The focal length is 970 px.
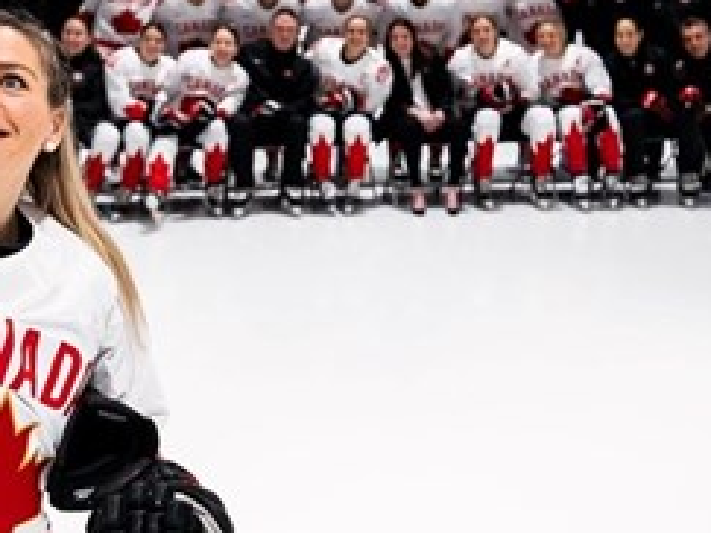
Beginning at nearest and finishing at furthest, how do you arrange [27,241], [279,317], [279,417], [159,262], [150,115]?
[27,241], [279,417], [279,317], [159,262], [150,115]

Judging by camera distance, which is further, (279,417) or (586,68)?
(586,68)

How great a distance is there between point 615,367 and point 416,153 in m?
2.74

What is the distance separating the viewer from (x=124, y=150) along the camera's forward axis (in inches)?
197

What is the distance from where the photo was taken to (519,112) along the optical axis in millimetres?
5578

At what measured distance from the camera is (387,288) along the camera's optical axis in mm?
3773

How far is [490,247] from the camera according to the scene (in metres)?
4.49

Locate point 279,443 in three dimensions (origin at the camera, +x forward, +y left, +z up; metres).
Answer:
(2.38, 0.19, -0.42)

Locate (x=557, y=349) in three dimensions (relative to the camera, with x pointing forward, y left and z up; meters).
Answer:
(3.11, -0.62, -0.25)

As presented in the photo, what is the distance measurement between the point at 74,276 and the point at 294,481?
51.1 inches

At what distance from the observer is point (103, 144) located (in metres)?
5.00

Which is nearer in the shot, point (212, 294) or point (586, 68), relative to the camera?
point (212, 294)

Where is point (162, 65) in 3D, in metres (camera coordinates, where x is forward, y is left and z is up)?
(5.21, 1.07, 1.11)

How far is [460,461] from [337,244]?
89.7 inches

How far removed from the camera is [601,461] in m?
2.36

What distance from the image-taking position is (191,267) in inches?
159

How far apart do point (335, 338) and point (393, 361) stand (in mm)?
267

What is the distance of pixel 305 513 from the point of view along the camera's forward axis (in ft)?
6.79

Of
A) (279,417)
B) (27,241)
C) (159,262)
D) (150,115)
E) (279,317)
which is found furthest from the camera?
(150,115)

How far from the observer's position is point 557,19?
599cm

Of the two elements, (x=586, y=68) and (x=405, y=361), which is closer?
(x=405, y=361)

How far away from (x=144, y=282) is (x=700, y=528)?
2.33 metres

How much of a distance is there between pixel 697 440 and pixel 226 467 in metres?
1.15
